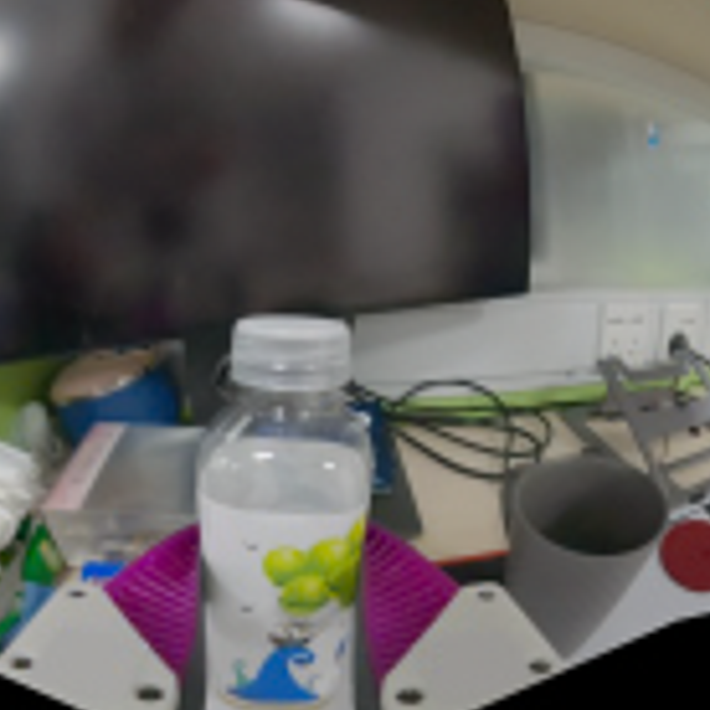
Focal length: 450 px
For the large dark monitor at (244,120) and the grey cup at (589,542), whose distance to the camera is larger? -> The large dark monitor.
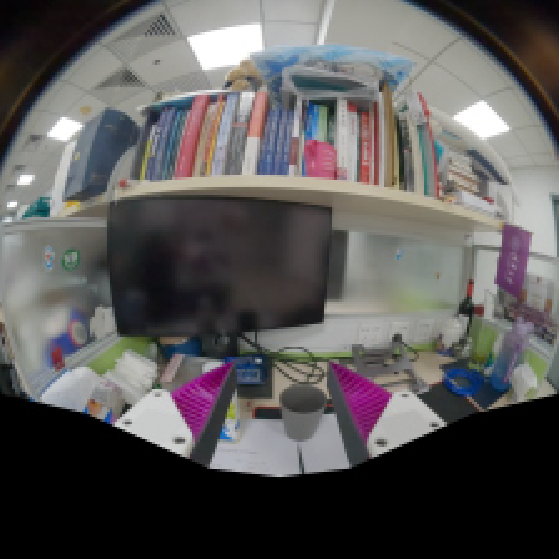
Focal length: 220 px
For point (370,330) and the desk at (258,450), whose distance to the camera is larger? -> Point (370,330).
